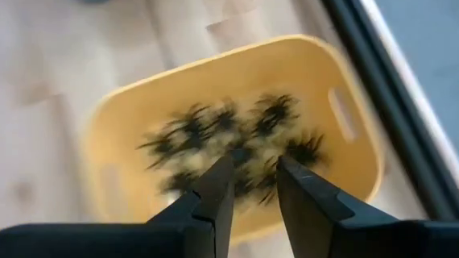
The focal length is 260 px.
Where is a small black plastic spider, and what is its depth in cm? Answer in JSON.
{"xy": [179, 183], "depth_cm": 19.1}
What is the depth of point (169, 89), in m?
0.161
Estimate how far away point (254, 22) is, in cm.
21.9
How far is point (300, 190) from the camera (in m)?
0.079
